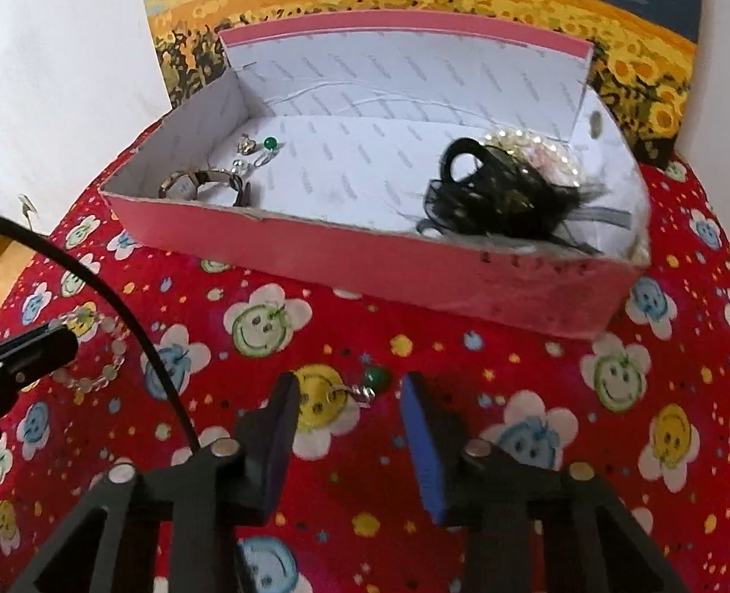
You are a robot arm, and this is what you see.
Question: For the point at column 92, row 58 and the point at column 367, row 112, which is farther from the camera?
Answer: The point at column 92, row 58

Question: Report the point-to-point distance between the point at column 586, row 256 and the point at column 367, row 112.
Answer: 21.8 cm

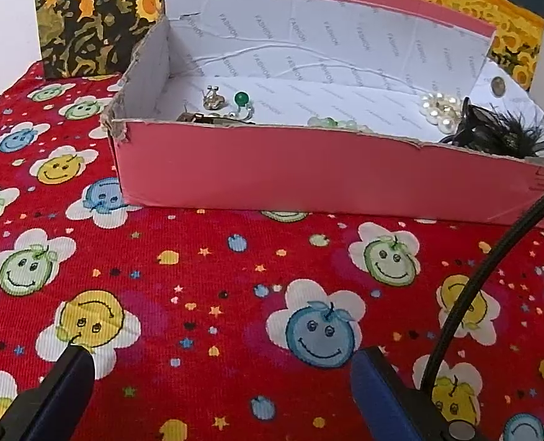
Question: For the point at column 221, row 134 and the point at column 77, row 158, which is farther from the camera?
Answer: The point at column 77, row 158

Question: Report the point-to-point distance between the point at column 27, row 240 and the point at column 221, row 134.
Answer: 10.5 cm

